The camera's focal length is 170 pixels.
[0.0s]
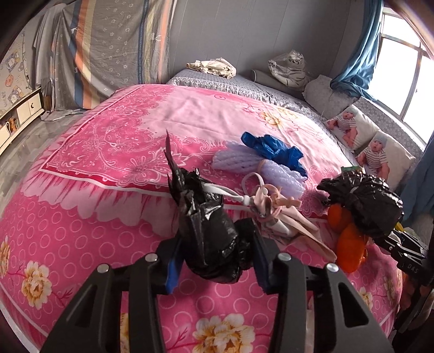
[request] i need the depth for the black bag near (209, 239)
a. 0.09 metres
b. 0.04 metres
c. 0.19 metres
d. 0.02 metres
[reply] a
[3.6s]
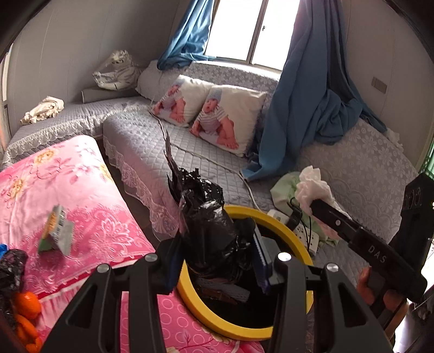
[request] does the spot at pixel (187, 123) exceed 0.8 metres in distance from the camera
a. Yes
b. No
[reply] a
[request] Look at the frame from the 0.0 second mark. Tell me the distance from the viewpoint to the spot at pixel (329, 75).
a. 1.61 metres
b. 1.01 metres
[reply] a
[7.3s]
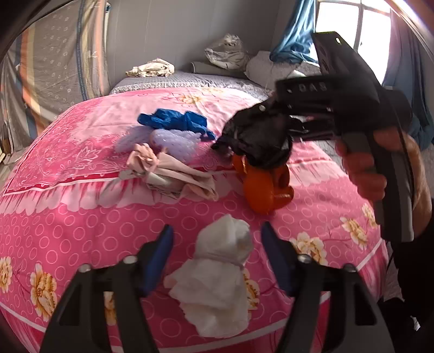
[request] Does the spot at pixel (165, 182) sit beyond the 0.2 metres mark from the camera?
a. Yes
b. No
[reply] b
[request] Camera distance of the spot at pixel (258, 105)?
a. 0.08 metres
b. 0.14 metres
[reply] b
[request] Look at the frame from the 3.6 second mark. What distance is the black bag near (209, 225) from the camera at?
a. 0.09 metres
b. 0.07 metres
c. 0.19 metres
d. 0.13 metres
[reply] a
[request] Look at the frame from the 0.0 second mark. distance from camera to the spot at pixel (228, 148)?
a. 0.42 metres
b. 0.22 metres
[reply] b
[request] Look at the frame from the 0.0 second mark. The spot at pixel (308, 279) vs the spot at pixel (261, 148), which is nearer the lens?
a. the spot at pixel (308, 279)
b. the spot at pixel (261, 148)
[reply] a
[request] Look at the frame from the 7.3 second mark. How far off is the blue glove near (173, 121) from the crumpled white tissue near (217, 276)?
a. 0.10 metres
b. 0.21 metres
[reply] b
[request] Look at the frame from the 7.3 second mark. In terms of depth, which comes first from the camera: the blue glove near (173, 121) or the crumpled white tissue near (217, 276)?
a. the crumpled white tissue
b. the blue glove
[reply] a
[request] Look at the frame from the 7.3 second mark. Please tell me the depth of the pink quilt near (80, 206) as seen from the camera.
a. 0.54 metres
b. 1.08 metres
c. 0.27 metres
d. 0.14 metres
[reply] d
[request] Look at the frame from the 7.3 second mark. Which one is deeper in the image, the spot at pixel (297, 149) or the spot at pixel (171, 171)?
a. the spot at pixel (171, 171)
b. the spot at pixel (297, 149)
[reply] b
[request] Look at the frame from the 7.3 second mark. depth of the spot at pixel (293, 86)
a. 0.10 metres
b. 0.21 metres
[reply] a
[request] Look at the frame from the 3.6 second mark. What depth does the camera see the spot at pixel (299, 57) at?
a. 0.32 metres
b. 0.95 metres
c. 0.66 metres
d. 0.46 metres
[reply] c
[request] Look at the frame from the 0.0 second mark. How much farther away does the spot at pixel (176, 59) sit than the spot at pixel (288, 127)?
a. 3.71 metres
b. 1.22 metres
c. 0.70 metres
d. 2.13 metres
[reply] b
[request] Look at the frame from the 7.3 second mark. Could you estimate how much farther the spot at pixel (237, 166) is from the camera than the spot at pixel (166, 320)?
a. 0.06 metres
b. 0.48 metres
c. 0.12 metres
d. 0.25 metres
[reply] c
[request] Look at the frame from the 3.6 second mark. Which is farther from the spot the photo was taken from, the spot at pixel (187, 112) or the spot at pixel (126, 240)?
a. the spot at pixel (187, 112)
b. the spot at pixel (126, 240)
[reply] a
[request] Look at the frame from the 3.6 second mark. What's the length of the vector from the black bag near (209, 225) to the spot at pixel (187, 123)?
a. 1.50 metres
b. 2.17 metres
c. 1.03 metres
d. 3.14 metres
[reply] c
